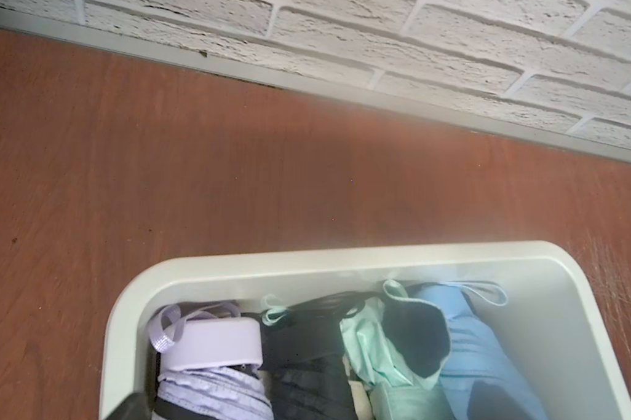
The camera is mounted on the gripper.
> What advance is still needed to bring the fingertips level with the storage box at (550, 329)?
14.9cm.
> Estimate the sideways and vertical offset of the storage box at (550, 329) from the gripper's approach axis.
16.3cm right; 13.9cm down.
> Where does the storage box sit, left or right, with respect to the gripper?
Right.
